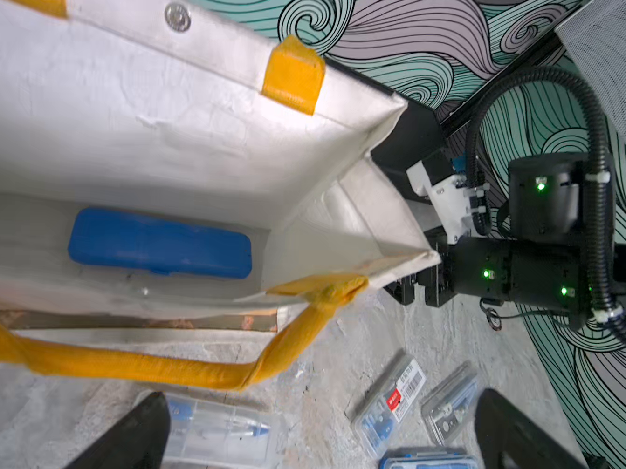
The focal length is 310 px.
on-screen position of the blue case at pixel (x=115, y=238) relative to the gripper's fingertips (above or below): above
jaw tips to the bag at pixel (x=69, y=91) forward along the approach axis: 12.2 cm
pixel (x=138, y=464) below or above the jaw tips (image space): below
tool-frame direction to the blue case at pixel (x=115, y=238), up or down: down
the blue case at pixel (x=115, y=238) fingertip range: 25.7 cm
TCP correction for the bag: 13.9 cm to the left; 7.1 cm up
